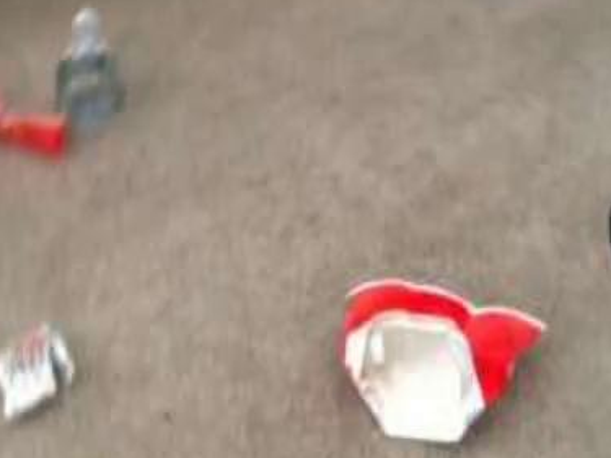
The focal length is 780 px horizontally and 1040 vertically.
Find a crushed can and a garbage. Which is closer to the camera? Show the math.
Crushed can: at (90, 93), depth: about 89.0 cm
Garbage: at (432, 357), depth: about 55.9 cm
Comparison: 55.9 < 89.0
Closer: garbage
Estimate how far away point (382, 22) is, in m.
0.931
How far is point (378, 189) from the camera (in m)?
0.752
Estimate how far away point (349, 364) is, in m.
0.587
